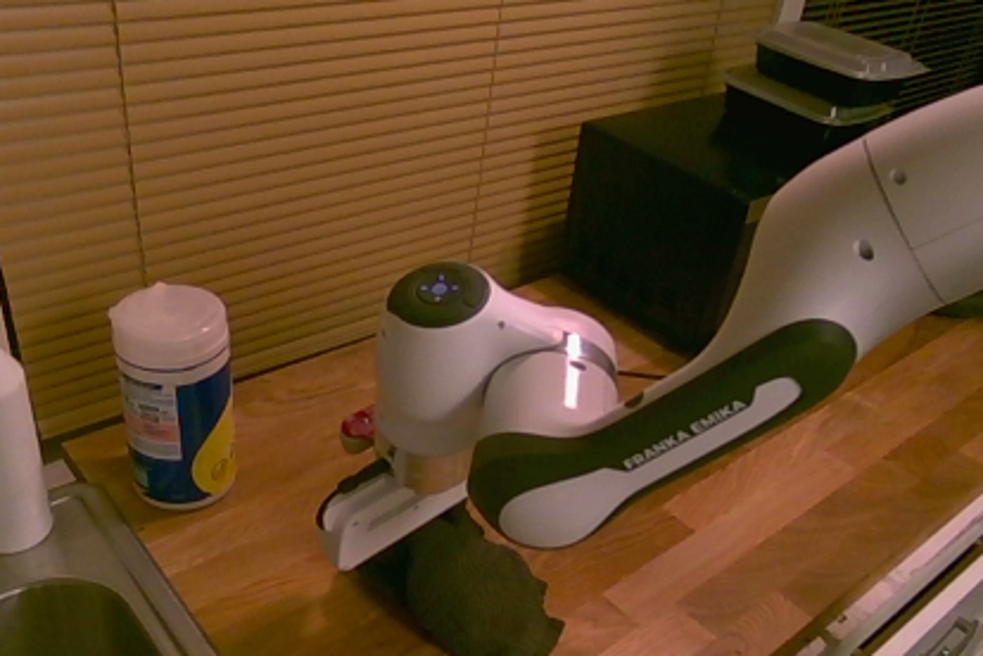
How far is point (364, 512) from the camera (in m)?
0.74
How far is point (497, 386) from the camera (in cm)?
66.4
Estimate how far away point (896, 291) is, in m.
0.53
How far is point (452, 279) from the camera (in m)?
0.66
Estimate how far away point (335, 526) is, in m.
0.74
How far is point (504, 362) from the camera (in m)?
0.67
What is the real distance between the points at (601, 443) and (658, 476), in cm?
4.5
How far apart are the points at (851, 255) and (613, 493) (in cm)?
19.7
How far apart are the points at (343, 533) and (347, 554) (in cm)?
3.0
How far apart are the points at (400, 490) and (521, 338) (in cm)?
17.6
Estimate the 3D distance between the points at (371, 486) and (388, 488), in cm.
1.3
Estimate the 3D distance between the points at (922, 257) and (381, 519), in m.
0.43
